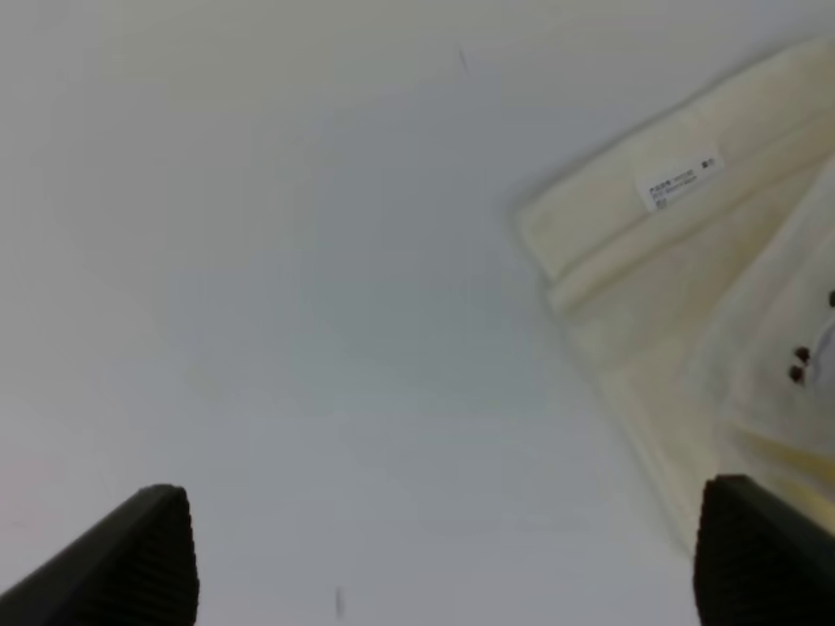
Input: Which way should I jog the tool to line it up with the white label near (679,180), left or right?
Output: right
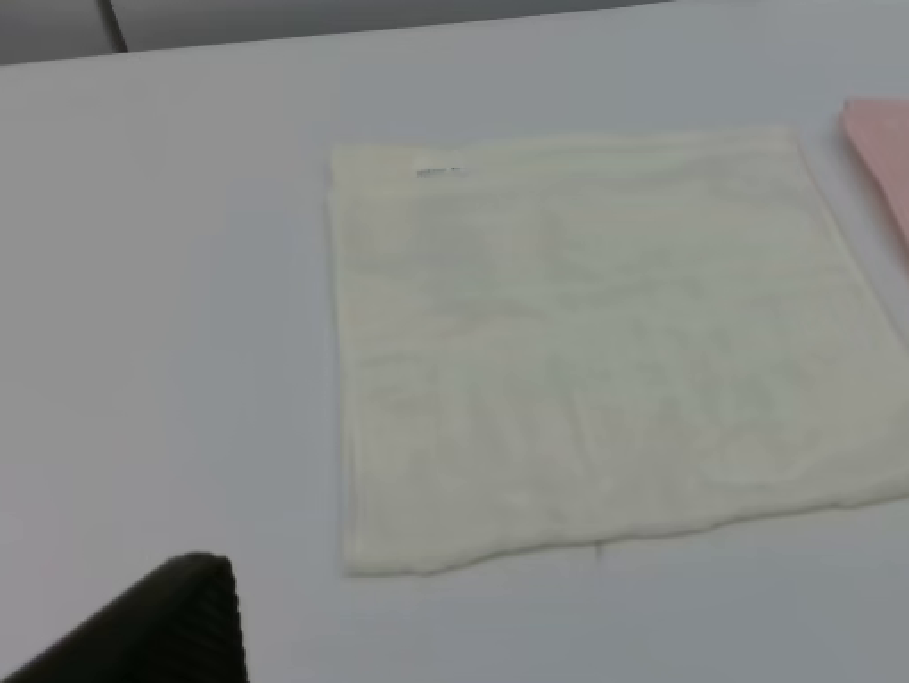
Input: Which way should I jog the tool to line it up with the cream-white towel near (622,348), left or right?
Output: right
